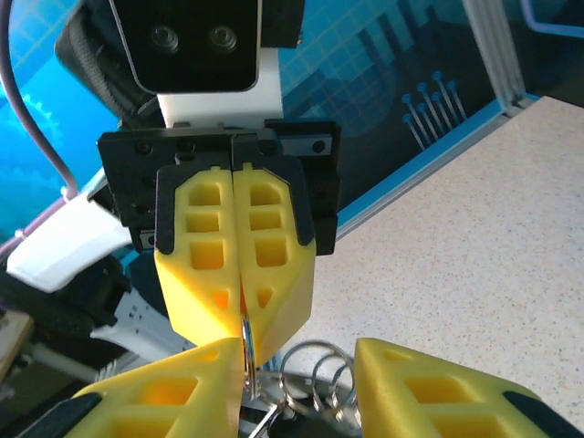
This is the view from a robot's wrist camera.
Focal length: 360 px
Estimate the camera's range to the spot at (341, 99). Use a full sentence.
Looking through the camera, the spot at (341, 99) is about 72.0 centimeters away.

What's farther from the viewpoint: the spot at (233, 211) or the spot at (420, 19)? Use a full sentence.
Measured from the camera, the farther of the spot at (233, 211) and the spot at (420, 19) is the spot at (420, 19).

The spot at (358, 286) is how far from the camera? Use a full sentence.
In this image, the depth of the spot at (358, 286) is roughly 67.8 centimeters.

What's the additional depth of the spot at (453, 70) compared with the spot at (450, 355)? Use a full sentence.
The difference in camera distance, the spot at (453, 70) minus the spot at (450, 355), is 23.2 centimeters.

